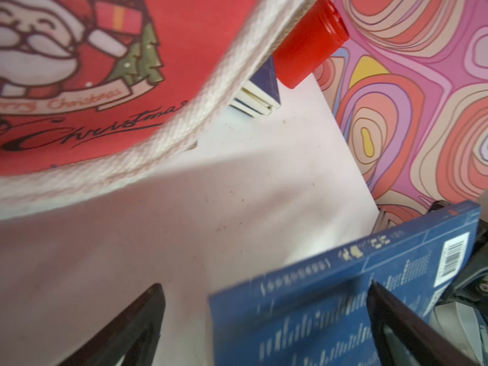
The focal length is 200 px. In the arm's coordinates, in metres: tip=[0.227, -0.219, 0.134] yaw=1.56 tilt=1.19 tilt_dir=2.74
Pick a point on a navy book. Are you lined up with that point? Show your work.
Navy book: at (292, 318)
Going straight down, the gripper lands at: (264, 295)
Gap right in the picture ≈ 0.005 m
Gap up in the picture ≈ -0.008 m
Picture right, in the arm's axes = (cos(yaw), sin(yaw)) = (cos(1.56), sin(1.56)) = (0.011, 1.000)
Picture up, in the arm's axes = (-sin(yaw), cos(yaw)) = (-1.000, 0.011)
Move = gap right * picture right + gap up * picture up = 0.005 * (0.011, 1.000) + (-0.008) * (-1.000, 0.011) = (0.008, 0.005) m
Goal = tip + move = (0.227, -0.219) + (0.008, 0.005) = (0.235, -0.214) m
Length of the move = sqrt(0.008^2 + 0.005^2) = 0.009 m
Lined up (within 0.02 m)? 0.009 < 0.02, so yes
